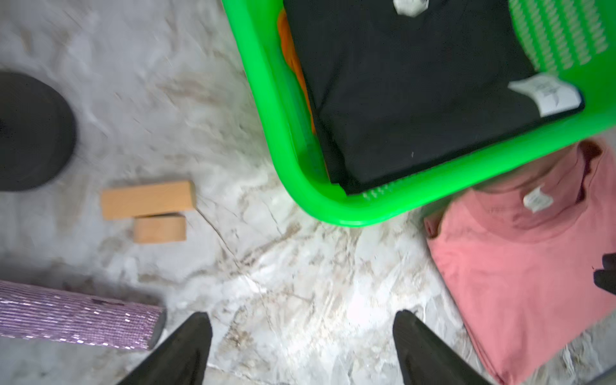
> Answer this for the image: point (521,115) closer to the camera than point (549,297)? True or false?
True.
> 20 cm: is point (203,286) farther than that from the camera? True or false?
True.
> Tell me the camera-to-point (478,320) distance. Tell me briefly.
Looks like 26.5 cm.
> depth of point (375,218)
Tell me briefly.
Around 16.7 cm.
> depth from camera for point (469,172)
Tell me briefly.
17.9 cm or so.
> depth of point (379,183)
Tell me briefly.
19.1 cm from the camera.
